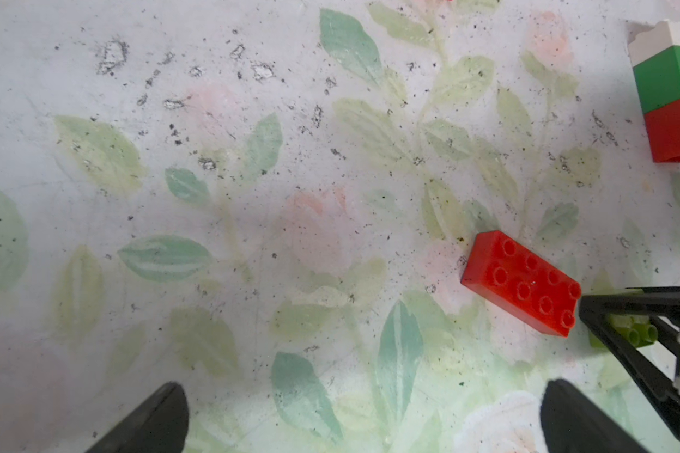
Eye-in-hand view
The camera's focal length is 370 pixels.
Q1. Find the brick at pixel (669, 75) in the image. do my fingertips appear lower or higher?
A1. lower

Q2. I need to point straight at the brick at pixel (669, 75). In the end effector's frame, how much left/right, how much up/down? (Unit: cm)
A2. right: 23 cm, then up: 4 cm

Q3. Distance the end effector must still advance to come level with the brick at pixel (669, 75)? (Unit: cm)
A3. 22 cm

